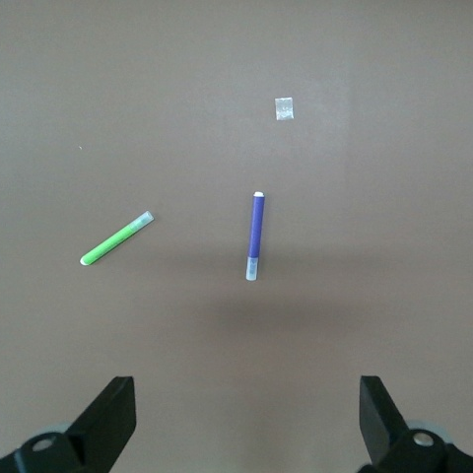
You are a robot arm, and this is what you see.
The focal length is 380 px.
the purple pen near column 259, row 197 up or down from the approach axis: Up.
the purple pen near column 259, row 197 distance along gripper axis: 40.1 cm.
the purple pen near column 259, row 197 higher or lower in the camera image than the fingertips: Higher.
